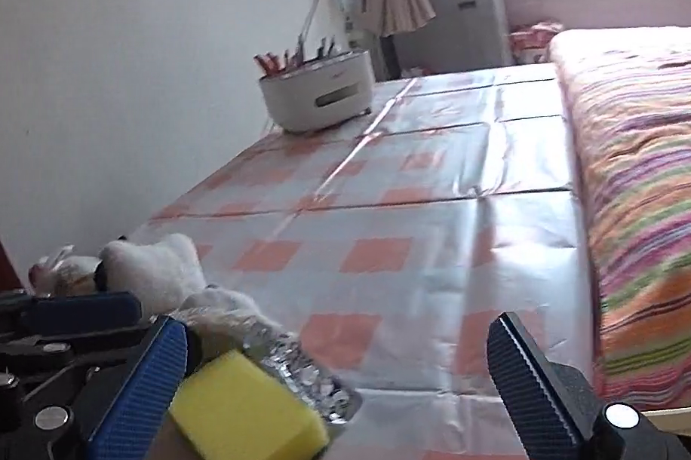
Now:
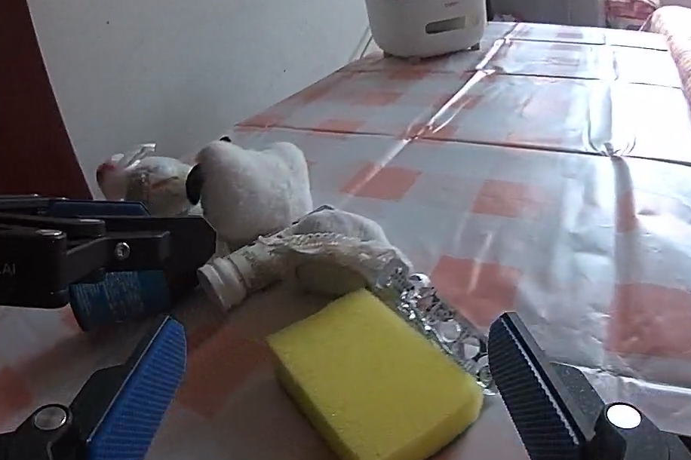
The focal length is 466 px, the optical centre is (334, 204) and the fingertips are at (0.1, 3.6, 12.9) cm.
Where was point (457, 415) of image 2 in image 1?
[300, 442]
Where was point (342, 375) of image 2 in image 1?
[213, 419]
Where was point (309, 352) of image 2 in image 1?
[192, 404]
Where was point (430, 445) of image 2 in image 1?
out of view
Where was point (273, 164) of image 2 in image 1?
[163, 254]
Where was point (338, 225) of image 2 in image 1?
[209, 300]
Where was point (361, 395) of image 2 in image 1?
[227, 432]
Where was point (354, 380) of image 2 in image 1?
[222, 421]
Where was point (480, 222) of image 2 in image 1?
[347, 279]
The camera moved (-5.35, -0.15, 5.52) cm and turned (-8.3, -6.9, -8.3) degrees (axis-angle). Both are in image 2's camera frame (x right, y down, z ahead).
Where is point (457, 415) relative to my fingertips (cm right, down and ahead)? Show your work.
Match in image 1: (300, 442)
Lens distortion: too large to triangulate
Depth ≈ 16.8 cm
Right of the camera ≈ 4.9 cm
Down from the camera ≈ 8.5 cm
Offset = (right, down, depth) - fingertips = (4.9, 8.5, 16.8) - (0.1, 3.6, 12.9) = (4.8, 4.9, 3.9) cm
Would closing now pinch that exact spot? no
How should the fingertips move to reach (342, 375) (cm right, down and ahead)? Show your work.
Match in image 1: (213, 419)
Lens distortion: too large to triangulate
Depth ≈ 19.1 cm
Right of the camera ≈ 0.3 cm
Down from the camera ≈ 7.4 cm
Offset = (right, down, depth) - fingertips = (0.3, 7.4, 19.1) - (0.1, 3.6, 12.9) = (0.2, 3.8, 6.2) cm
Would closing now pinch that exact spot? no
